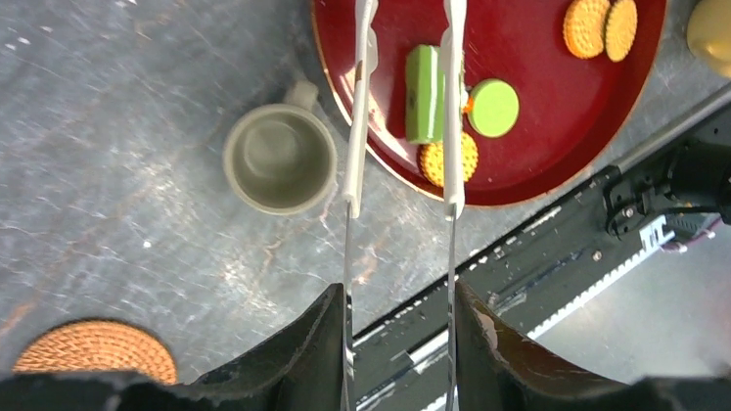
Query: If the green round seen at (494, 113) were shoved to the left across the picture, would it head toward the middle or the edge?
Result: the middle
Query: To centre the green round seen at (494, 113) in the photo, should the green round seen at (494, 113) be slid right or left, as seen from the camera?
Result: left
